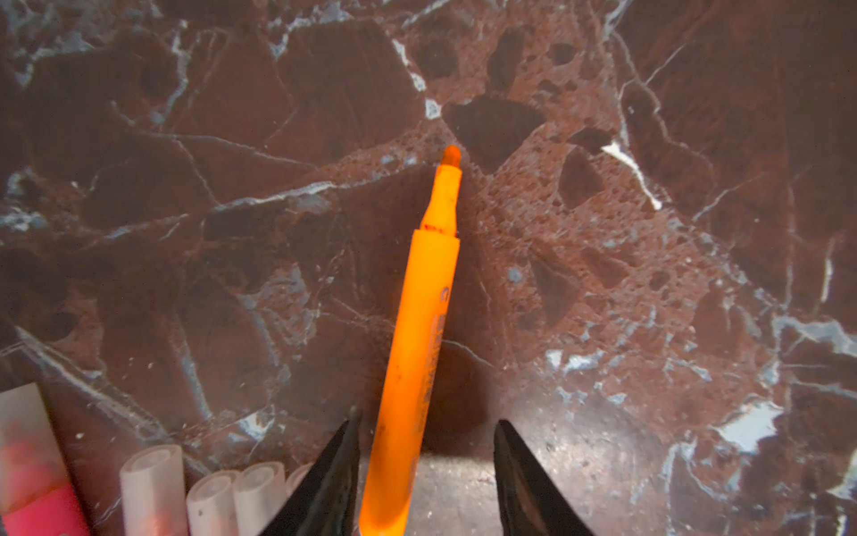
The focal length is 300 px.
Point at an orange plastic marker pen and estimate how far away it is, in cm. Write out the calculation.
Position in the image: (433, 257)
Opposite edges: (393, 338), (440, 347)
Size in the image = √((440 − 393)² + (347 − 338)²) = 48 px
True size ≈ 1.5 cm
Depth = focal length × true size / size in the image = 300 × 1.5 / 48 = 9.4 cm
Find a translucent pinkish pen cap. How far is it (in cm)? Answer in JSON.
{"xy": [153, 473], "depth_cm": 9.8}
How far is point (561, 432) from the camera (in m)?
0.105
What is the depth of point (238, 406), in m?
0.107
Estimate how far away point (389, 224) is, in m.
0.103
